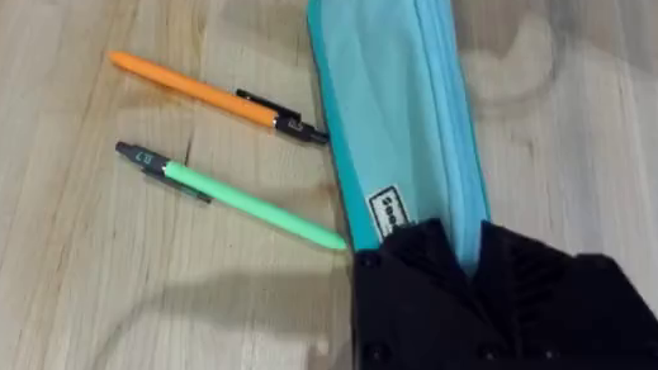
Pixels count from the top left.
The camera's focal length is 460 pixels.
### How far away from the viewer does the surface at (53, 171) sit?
It's 28 centimeters away.

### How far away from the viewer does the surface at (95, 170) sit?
It's 28 centimeters away.

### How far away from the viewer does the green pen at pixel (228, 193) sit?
It's 27 centimeters away.

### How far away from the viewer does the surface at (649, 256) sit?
It's 26 centimeters away.

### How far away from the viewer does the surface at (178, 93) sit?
It's 29 centimeters away.

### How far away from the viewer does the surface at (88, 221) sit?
It's 27 centimeters away.

